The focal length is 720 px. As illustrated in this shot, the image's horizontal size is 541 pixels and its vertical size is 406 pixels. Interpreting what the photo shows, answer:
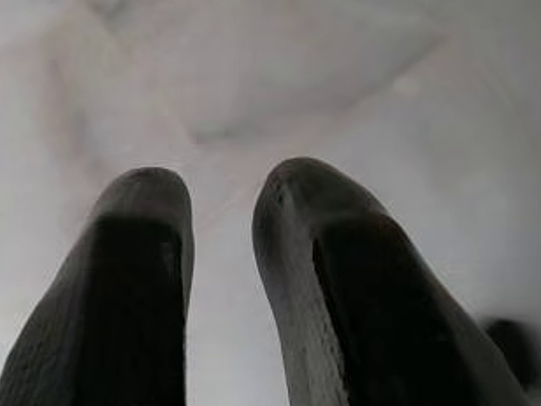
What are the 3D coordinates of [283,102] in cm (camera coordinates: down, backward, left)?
(-9.5, -68.4, -1.1)

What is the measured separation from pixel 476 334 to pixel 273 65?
0.628m

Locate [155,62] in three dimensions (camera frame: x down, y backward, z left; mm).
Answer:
(-140, -703, 115)

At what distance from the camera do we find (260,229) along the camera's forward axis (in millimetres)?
98

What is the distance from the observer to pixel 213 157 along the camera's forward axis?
2.260 ft

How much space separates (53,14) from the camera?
0.728 metres

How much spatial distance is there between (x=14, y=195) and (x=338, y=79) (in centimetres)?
34.6

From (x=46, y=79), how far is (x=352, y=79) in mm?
312

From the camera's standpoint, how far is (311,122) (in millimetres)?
680

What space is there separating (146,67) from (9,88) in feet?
0.510

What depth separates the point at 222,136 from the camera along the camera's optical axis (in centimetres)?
68.9

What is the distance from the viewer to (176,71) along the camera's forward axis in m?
0.699

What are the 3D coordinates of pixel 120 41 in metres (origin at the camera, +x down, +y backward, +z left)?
(-0.164, -0.711, 0.153)

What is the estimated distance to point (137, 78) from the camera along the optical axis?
2.311 ft

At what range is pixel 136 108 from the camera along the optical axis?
0.703 meters

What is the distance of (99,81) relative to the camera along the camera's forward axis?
0.712 meters
